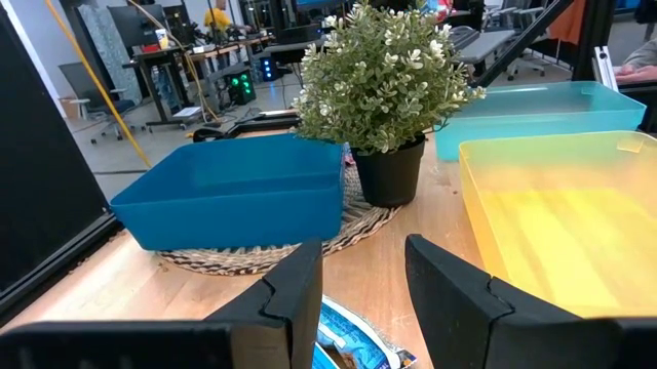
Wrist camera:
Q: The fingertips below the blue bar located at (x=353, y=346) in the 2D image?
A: no
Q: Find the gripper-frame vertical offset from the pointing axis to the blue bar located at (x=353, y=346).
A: down by 12 centimeters
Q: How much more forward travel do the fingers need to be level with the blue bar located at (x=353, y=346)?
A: approximately 8 centimeters
